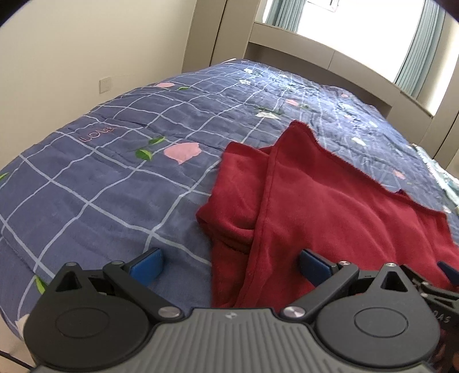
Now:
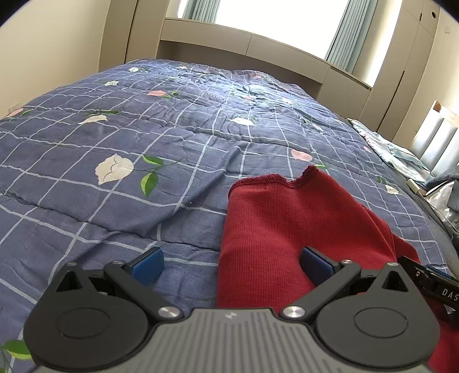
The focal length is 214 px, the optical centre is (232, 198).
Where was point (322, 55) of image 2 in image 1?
[391, 78]
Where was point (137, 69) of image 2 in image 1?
[250, 71]
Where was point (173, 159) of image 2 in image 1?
hidden
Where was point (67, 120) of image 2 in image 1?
[243, 109]
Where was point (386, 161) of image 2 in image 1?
[441, 188]
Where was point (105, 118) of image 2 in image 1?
[276, 117]
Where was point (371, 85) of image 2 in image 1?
[433, 113]
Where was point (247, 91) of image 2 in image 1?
[344, 110]
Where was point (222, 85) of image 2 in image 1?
[325, 102]
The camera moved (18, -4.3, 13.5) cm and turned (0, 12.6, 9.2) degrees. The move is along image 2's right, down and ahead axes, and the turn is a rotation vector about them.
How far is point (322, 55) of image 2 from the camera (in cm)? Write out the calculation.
Match in image 1: (391, 78)
Lens distortion: too large to triangulate
Estimated depth ≈ 166.5 cm
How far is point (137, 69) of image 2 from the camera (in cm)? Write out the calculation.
Match in image 1: (250, 71)
Lens distortion: too large to triangulate
Estimated depth ≈ 62.5 cm
